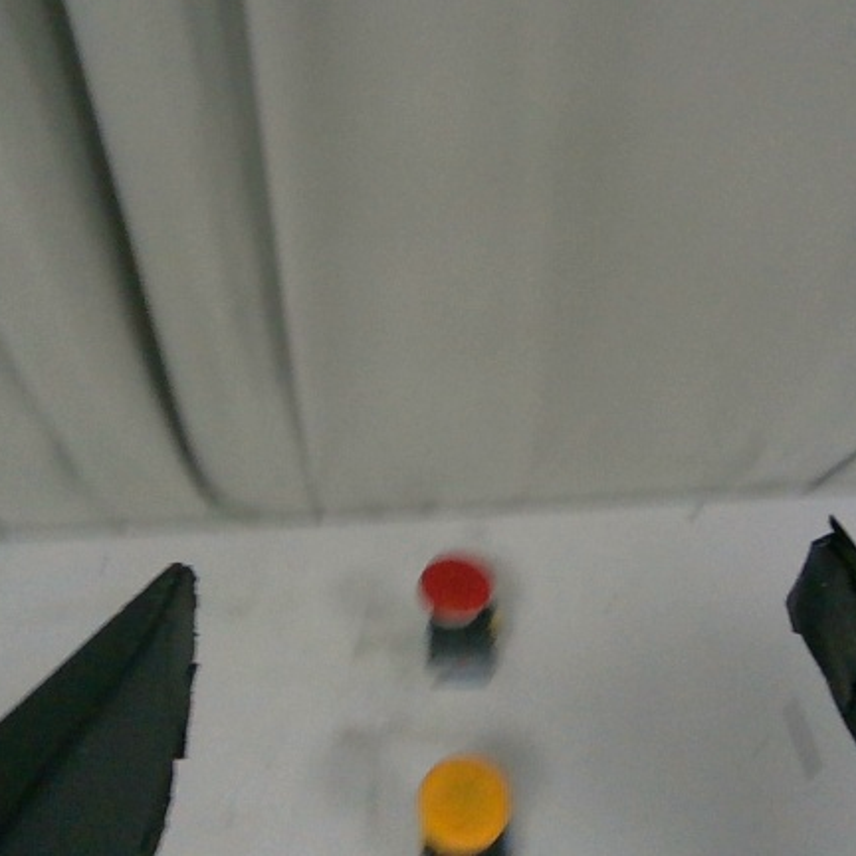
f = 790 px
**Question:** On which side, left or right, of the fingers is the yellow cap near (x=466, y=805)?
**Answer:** right

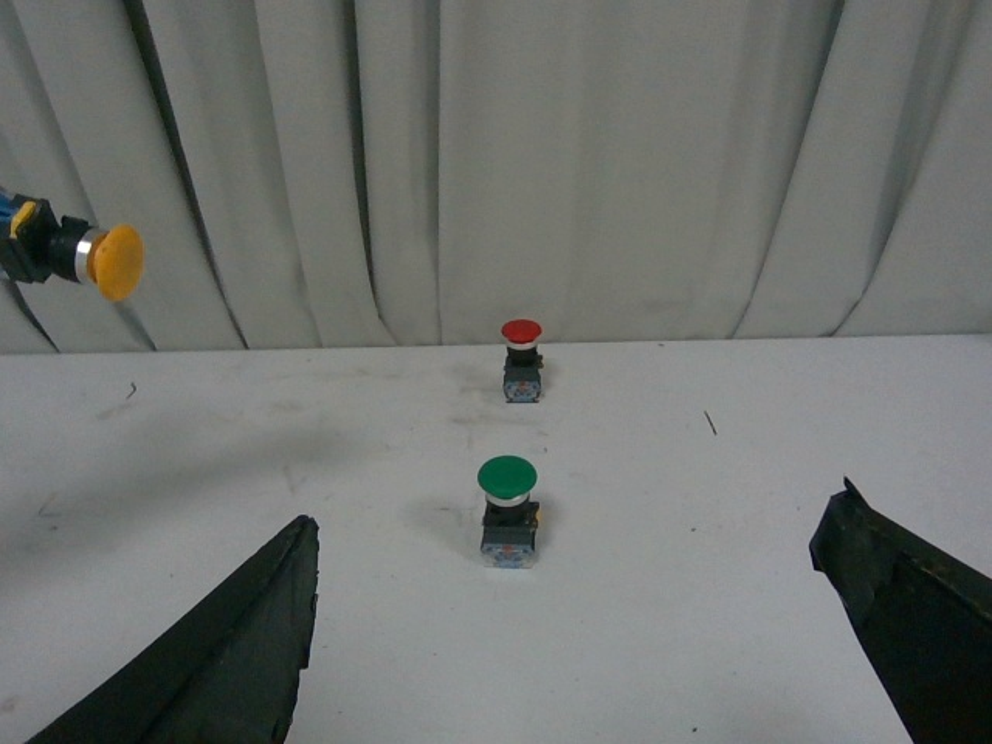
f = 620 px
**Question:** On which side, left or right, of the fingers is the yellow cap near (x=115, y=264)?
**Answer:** left

